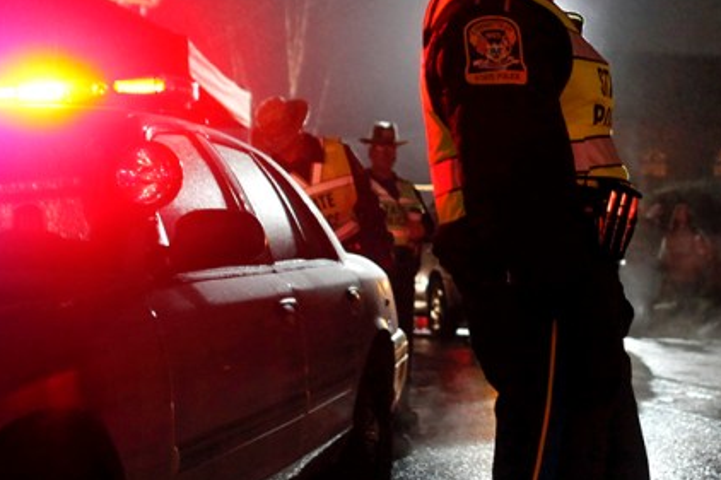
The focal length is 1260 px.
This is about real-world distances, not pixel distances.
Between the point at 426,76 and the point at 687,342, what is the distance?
12.0 meters

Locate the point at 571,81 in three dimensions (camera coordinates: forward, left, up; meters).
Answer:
(2.51, -0.41, 0.31)

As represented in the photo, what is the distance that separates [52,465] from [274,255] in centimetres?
192

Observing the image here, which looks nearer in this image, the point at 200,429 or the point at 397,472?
the point at 200,429

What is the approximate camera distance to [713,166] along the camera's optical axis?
37229mm

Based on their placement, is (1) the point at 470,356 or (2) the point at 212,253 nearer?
(2) the point at 212,253

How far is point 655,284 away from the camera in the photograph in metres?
18.5

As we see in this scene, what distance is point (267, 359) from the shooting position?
3886 mm

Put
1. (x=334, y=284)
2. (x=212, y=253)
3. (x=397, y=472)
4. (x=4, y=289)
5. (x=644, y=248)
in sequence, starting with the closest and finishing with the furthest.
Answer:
1. (x=4, y=289)
2. (x=212, y=253)
3. (x=334, y=284)
4. (x=397, y=472)
5. (x=644, y=248)

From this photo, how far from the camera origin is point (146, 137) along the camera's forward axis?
3.80 m

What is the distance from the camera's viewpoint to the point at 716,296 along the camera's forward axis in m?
17.6

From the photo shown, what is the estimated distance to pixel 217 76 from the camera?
10870 mm

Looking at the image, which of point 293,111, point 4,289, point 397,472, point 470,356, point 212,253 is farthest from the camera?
point 470,356

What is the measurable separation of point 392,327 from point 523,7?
339 cm

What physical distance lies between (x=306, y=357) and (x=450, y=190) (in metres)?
1.82

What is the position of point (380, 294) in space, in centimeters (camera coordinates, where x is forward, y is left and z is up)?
(562, -9, -24)

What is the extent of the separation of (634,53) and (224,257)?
41.2 metres

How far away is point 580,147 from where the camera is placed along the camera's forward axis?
2.51 metres

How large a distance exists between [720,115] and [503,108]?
40.3 m

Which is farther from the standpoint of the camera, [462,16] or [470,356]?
[470,356]

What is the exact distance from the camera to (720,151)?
37233 mm

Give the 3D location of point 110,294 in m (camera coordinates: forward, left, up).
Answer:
(3.14, 0.62, -0.14)

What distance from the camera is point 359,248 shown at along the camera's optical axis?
7.44m
